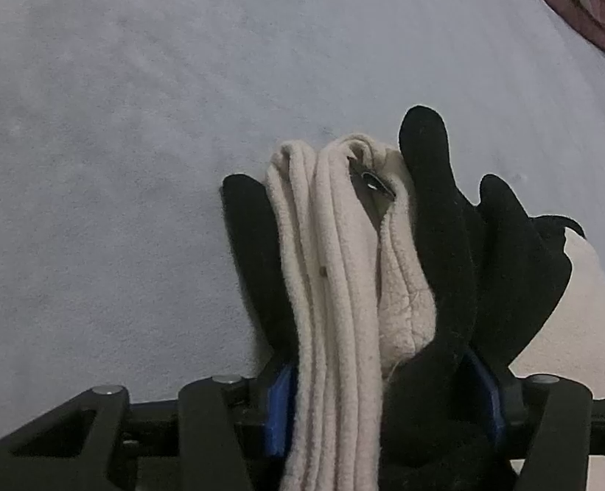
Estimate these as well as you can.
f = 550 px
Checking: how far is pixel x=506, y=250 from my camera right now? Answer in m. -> 0.17
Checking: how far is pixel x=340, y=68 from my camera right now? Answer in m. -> 0.27
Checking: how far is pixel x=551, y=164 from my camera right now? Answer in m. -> 0.40
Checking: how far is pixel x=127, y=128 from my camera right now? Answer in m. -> 0.17
